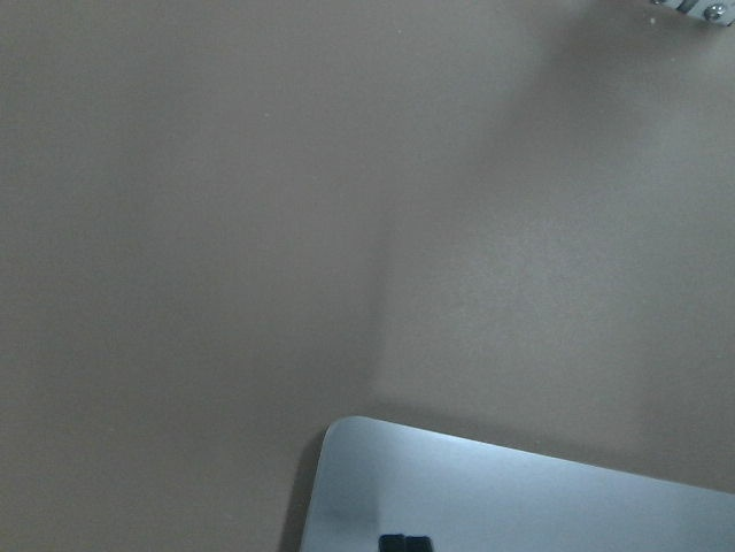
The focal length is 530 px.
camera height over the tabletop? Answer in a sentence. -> The camera is 206 mm above the tabletop.
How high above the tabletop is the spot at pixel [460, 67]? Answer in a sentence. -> Relative to the tabletop, the height of the spot at pixel [460, 67] is 0 mm.
